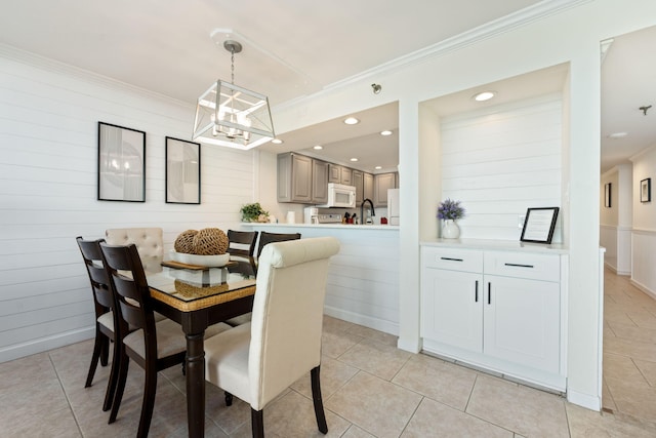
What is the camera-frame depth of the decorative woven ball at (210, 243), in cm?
184.6
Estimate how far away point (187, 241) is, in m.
1.925
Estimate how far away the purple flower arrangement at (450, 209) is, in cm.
252.7
